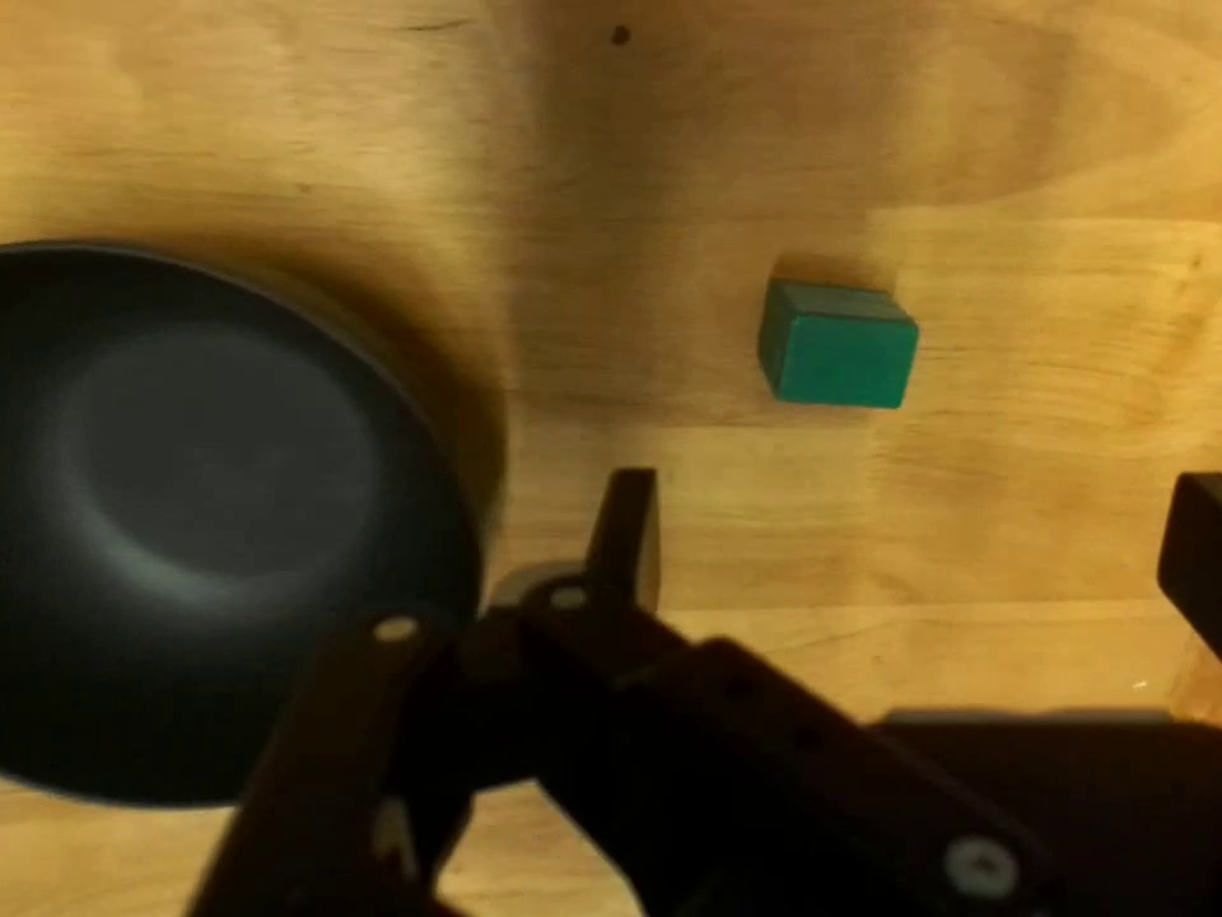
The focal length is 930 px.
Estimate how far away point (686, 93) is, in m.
0.275
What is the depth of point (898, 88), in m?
0.282
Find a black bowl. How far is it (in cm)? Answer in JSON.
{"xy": [224, 446], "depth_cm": 29.7}
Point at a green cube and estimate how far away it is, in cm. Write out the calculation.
Location: (843, 357)
Endpoints: (759, 337), (916, 347)
Apparent size = sqrt((916 - 759)^2 + (347 - 337)^2) = 157 px
True size: about 5.0 cm
Distance = focal length * true size / apparent size = 930 * 5.0 / 157 = 29.6 cm
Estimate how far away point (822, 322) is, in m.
0.277
